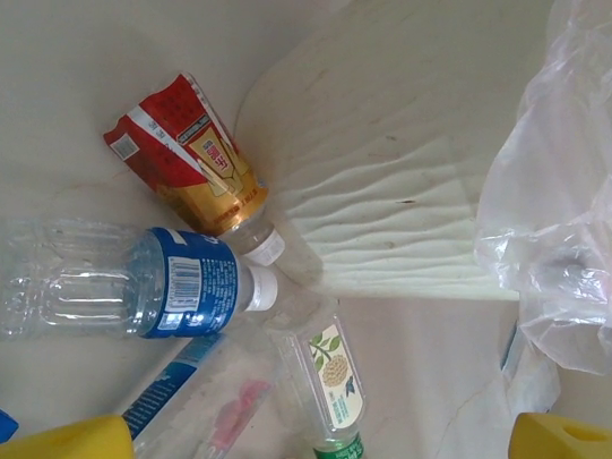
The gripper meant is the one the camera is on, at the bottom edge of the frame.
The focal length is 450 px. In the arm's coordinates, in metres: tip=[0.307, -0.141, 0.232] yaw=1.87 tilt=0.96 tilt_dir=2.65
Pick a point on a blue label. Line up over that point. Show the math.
Blue label: pixel (200, 263)
Where the gripper would land: (48, 383)
Gap right in the image ≈ 0.057 m
Gap up in the image ≈ 0.065 m
Image right, in the arm's axes = (cos(yaw), sin(yaw)) = (cos(1.87), sin(1.87)) = (-0.295, 0.956)
Image up, in the arm's axes = (-sin(yaw), cos(yaw)) = (-0.956, -0.295)
Move = gap right × image right + gap up × image up = 0.057 × (-0.295, 0.956) + 0.065 × (-0.956, -0.295) = (-0.079, 0.035) m
Goal = tip + move = (0.307, -0.141) + (-0.079, 0.035) = (0.228, -0.106) m
Length of the move = √((-0.079)² + 0.035²) = 0.086 m
Lined up before the move (within 0.02 m)? 0.086 ≥ 0.02, so no
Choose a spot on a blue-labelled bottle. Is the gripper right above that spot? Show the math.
Blue-labelled bottle: pixel (75, 277)
Where the gripper would land: (48, 383)
Gap right in the image ≈ -0.006 m, after correcting for the viewing angle (in raw pixels, the point is right of the landing spot)
Gap up in the image ≈ 0.051 m
Image right, in the arm's axes = (cos(yaw), sin(yaw)) = (cos(1.87), sin(1.87)) = (-0.295, 0.956)
Image up, in the arm's axes = (-sin(yaw), cos(yaw)) = (-0.956, -0.295)
Move = gap right × image right + gap up × image up = -0.006 × (-0.295, 0.956) + 0.051 × (-0.956, -0.295) = (-0.047, -0.021) m
Goal = tip + move = (0.307, -0.141) + (-0.047, -0.021) = (0.260, -0.162) m
Length of the move = √((-0.047)² + (-0.021)²) = 0.051 m
Lined up (within 0.02 m)? 0.051 ≥ 0.02, so no
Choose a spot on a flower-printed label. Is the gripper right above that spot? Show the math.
Flower-printed label: pixel (343, 399)
Where the gripper would land: (48, 383)
Gap right in the image ≈ 0.177 m
Gap up in the image ≈ -0.020 m
Image right, in the arm's axes = (cos(yaw), sin(yaw)) = (cos(1.87), sin(1.87)) = (-0.295, 0.956)
Image up, in the arm's axes = (-sin(yaw), cos(yaw)) = (-0.956, -0.295)
Move = gap right × image right + gap up × image up = 0.177 × (-0.295, 0.956) + (-0.020) × (-0.956, -0.295) = (-0.033, 0.175) m
Goal = tip + move = (0.307, -0.141) + (-0.033, 0.175) = (0.274, 0.034) m
Length of the move = √((-0.033)² + 0.175²) = 0.178 m
Lined up (within 0.02 m)? 0.178 ≥ 0.02, so no
